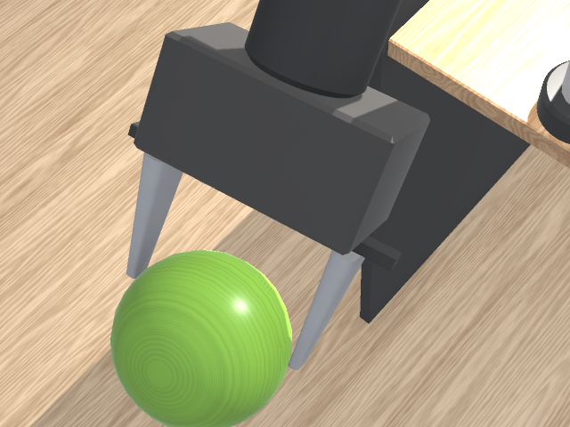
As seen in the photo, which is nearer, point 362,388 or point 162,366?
point 162,366

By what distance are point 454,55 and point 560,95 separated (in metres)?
0.12

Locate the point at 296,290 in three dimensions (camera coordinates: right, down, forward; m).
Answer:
(0.020, 0.136, 1.615)

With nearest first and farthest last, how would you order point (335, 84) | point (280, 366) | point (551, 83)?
point (335, 84) < point (280, 366) < point (551, 83)

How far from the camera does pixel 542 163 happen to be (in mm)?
1717

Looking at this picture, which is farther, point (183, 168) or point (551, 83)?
point (551, 83)

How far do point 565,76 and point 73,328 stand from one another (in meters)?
1.04

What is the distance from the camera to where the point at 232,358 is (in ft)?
1.20

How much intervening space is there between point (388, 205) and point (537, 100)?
57.8 centimetres

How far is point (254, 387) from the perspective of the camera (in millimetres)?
375

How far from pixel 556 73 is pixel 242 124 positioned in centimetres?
60.4

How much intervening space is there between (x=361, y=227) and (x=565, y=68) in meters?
0.60

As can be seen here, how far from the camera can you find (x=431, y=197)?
4.653 ft

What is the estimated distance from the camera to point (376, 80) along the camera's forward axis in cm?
100.3

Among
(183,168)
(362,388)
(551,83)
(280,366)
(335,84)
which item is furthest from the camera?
(362,388)

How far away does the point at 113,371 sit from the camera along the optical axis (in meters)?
1.56

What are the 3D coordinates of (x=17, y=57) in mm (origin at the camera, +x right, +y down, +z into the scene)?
(-565, -330, 1927)

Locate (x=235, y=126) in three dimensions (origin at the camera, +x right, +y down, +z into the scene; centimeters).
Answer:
(-1.9, -3.3, 34.4)

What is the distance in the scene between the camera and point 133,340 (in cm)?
37.4

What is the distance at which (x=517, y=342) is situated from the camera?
154.2 cm

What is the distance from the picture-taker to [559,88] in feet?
2.83

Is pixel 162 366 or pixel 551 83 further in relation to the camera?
pixel 551 83

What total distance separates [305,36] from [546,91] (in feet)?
1.94
